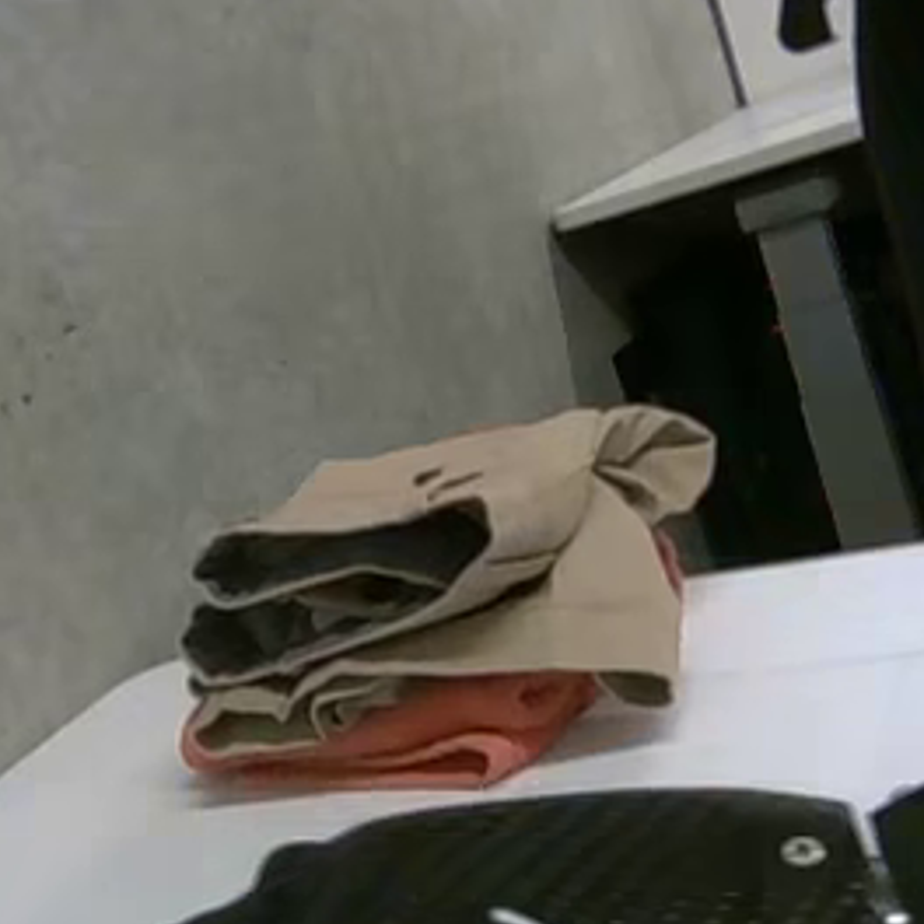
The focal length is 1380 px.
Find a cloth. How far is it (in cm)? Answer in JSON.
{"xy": [404, 540], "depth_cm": 60.1}
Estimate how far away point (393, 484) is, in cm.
65.6
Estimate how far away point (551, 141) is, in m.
1.831
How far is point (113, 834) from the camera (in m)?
0.707
